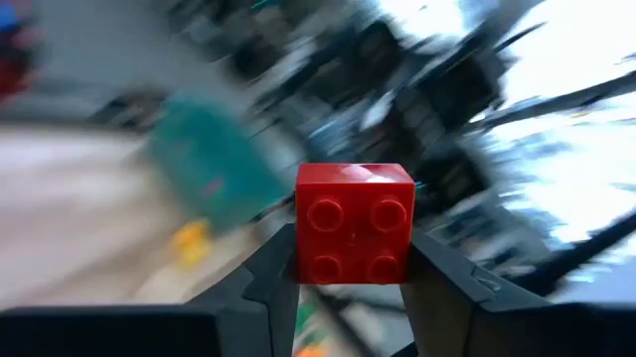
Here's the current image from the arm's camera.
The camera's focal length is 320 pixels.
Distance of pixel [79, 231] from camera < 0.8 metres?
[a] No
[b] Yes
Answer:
b
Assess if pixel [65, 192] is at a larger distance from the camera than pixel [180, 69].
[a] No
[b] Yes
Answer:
a
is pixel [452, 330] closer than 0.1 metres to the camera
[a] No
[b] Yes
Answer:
b
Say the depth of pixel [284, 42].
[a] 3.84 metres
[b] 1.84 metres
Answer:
a
